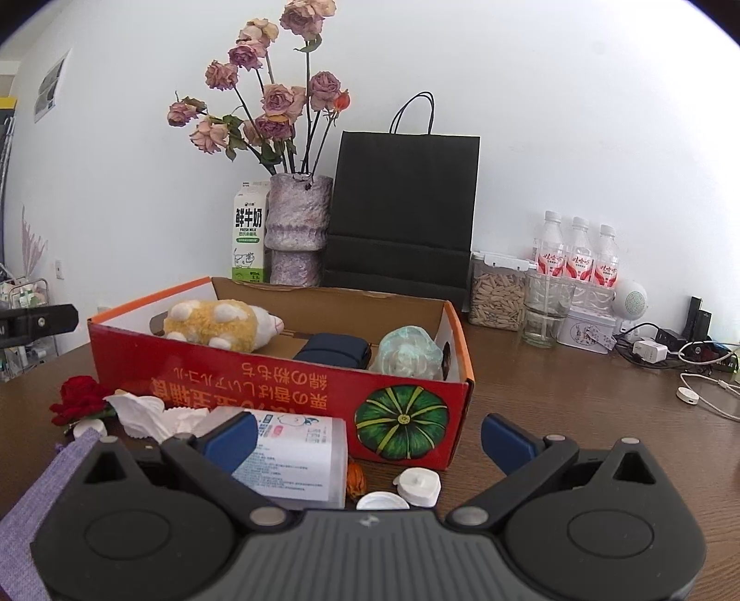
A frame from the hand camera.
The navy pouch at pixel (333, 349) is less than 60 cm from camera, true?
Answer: yes
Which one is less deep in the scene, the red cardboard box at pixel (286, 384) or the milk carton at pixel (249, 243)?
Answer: red cardboard box
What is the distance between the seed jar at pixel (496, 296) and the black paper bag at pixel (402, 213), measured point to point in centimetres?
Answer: 21.5
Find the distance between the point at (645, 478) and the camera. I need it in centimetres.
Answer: 6.0
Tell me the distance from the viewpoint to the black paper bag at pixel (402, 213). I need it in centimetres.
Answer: 56.0
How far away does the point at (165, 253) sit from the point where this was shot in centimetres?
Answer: 84.8
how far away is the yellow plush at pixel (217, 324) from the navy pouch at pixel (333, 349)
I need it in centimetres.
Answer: 11.5
